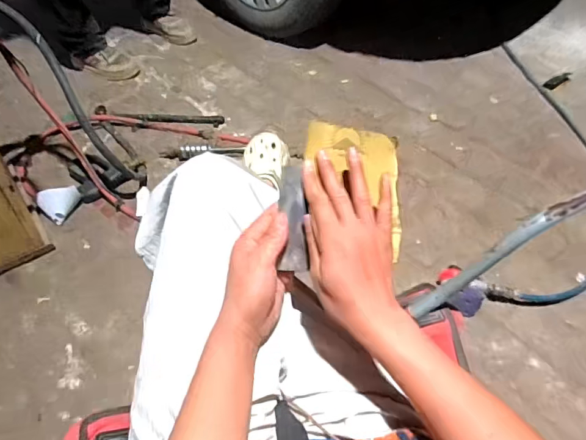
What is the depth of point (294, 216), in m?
0.42
